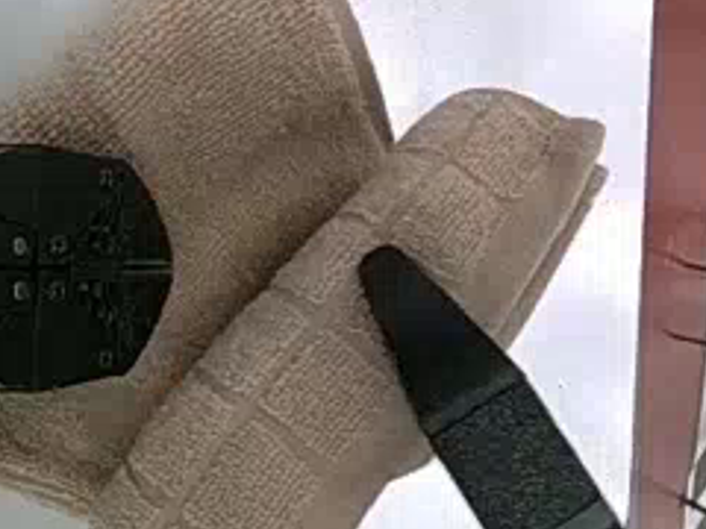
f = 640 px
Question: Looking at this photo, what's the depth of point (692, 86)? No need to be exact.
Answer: approximately 258 cm

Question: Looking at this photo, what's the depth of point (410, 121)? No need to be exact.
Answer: approximately 29 cm

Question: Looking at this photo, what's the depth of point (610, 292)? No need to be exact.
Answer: approximately 49 cm

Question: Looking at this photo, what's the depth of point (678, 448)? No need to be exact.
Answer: approximately 426 cm

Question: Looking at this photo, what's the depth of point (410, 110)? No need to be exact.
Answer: approximately 29 cm

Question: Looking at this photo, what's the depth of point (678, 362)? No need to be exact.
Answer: approximately 366 cm

